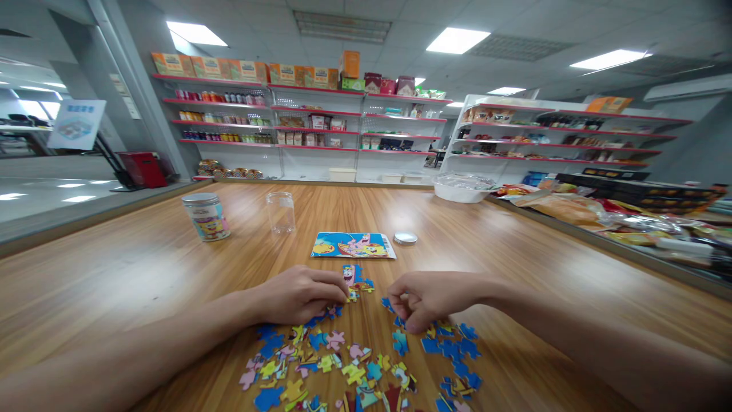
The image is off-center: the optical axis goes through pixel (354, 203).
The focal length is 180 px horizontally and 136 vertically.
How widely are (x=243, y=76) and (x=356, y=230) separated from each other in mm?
2754

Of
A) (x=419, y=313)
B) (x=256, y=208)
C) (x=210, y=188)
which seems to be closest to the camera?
(x=419, y=313)

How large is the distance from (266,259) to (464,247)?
0.420 metres

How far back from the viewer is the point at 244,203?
0.614 m

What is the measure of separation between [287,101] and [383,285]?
9.647ft

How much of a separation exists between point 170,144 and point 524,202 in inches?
144.39

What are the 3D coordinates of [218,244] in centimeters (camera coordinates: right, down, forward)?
(-28.3, 11.3, 37.3)

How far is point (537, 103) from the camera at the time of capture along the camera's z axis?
7.580ft

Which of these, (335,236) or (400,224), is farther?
(400,224)

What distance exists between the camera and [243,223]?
456 mm

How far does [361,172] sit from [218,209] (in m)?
2.693

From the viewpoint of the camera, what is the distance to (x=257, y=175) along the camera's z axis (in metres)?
2.840

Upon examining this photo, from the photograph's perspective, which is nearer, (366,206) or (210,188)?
(366,206)

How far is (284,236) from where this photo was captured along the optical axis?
0.408 m

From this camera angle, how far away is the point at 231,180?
0.869 m

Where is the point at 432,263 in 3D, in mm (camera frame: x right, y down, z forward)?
(153, 153, 345)

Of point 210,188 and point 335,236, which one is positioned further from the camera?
point 210,188

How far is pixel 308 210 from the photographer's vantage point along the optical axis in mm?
561

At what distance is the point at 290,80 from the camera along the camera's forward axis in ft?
6.842

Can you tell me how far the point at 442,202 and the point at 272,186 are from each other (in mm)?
725

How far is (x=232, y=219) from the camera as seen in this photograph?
47.4 cm

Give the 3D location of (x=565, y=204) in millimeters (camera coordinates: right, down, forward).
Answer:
(733, 6, 617)

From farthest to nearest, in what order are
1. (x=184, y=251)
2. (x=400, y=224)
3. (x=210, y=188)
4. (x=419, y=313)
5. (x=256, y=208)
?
(x=210, y=188), (x=256, y=208), (x=400, y=224), (x=184, y=251), (x=419, y=313)
